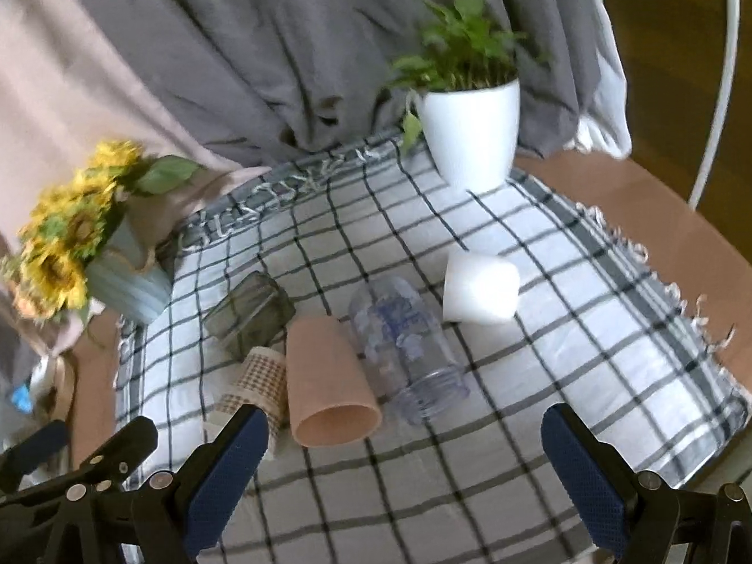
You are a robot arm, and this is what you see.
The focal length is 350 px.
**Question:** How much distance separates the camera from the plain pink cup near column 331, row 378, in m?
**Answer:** 0.261 m

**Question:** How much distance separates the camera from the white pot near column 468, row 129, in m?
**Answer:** 0.374 m

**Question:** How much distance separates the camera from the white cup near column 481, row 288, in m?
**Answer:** 0.293 m

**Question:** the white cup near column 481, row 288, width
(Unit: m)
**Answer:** 0.066 m

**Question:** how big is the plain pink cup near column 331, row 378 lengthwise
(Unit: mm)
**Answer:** 118 mm

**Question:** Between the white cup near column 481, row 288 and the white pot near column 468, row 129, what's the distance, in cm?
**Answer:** 21.4 cm

